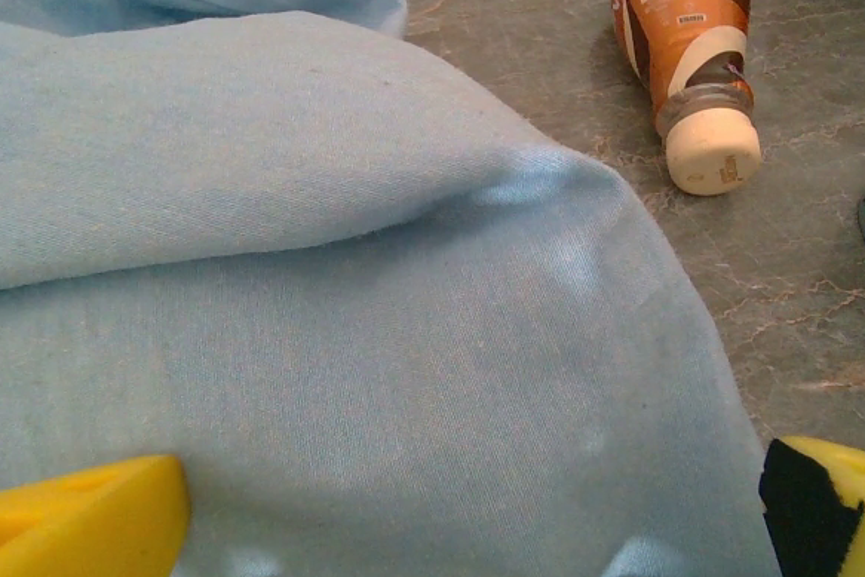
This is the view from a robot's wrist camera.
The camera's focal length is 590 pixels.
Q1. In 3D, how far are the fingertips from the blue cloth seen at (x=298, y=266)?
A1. 4.5 cm

